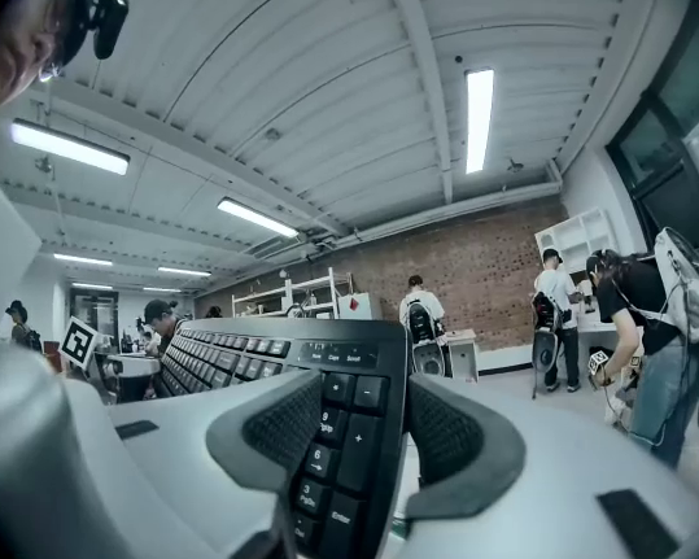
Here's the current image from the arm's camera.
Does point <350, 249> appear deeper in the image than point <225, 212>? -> Yes
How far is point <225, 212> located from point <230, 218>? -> It's about 0.22m.
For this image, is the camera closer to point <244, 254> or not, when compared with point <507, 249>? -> No
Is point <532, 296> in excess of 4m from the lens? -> No
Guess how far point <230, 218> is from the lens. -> The camera is 2.86m from point <230, 218>.
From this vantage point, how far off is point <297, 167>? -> It's about 2.06m away.
